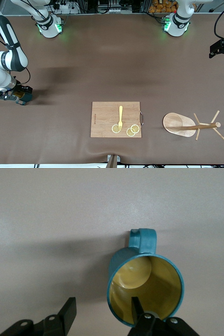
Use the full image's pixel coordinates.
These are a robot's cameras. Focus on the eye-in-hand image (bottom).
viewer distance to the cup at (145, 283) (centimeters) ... 22.4
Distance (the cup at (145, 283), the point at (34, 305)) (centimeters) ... 19.5
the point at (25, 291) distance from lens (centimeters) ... 23.0
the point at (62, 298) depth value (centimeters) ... 23.5
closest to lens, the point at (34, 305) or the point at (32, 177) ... point at (32, 177)
